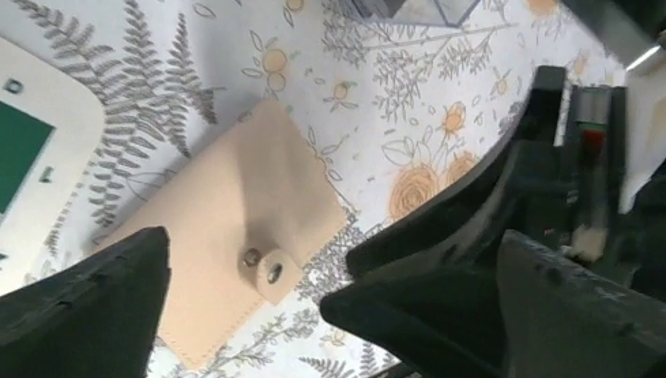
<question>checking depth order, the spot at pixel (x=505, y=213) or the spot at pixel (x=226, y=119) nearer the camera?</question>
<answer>the spot at pixel (x=505, y=213)</answer>
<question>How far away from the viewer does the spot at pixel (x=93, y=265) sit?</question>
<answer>approx. 114 mm</answer>
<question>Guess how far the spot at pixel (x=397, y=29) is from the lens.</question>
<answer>approx. 315 mm</answer>
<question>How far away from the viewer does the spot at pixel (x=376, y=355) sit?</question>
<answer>approx. 366 mm</answer>
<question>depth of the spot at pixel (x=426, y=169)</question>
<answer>approx. 355 mm</answer>
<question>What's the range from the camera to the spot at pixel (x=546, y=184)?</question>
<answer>approx. 150 mm</answer>
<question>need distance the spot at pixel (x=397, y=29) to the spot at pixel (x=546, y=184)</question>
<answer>approx. 187 mm</answer>
